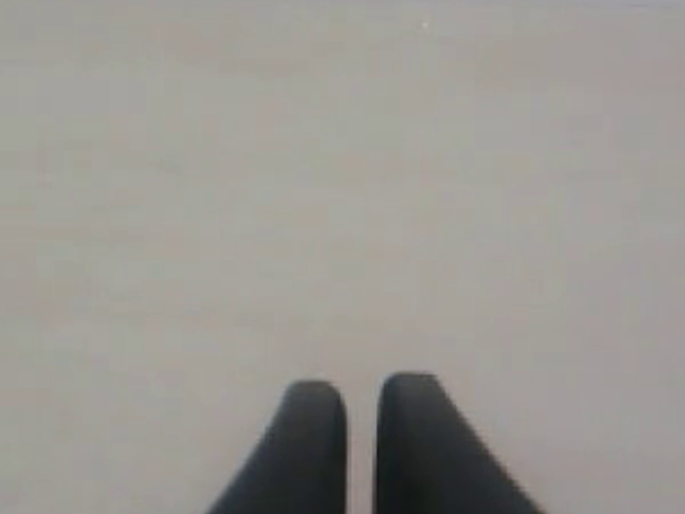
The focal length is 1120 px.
**What distance separates pixel 172,432 from the camera? Use centimetres. Round it.**
38 cm

**Distance, pixel 439,106 to pixel 359,103? Use centimetres. Round it.**
4 cm

**Estimate depth: pixel 439,106. Use centimetres. Round it.**
57 cm

**If I'm looking through this camera, how far away is pixel 359,103? Use centimetres. Round it.**
57 cm

**Tell me the distance between pixel 227,359 and pixel 172,432. Use centimetres. Round it.**
4 cm

**How much farther into the scene does pixel 510,179 lie than pixel 227,359? Use centimetres. Round it.**
10 cm

**closest to cam between pixel 576,39 and pixel 266,323?**
Pixel 266,323

